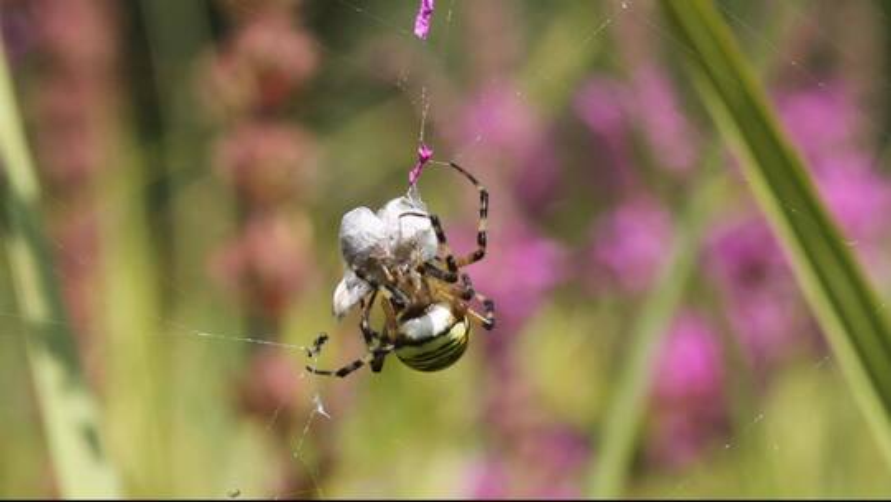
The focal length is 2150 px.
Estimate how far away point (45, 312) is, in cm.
27.6
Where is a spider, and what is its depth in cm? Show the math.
Position in the image: (408, 284)
Edges: (401, 360), (451, 162)
Apparent size = √((451 - 401)² + (360 - 162)²) = 204 px
True size ≈ 2.7 cm
Distance from the camera = focal length · true size / apparent size = 2150 · 2.7 / 204 = 28.5 cm
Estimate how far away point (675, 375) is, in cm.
43.4
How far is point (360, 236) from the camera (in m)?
0.27
